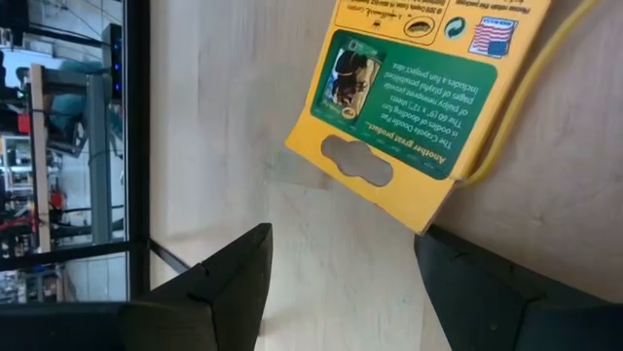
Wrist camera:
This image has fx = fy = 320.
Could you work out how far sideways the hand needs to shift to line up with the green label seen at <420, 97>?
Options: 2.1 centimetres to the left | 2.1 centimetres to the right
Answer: 2.1 centimetres to the right
